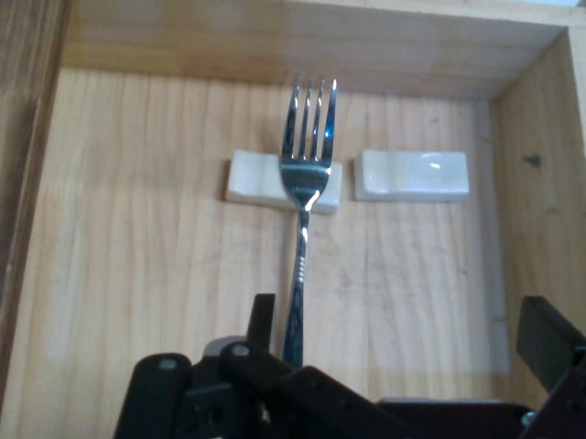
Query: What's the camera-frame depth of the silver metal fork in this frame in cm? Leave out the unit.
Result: 35.0
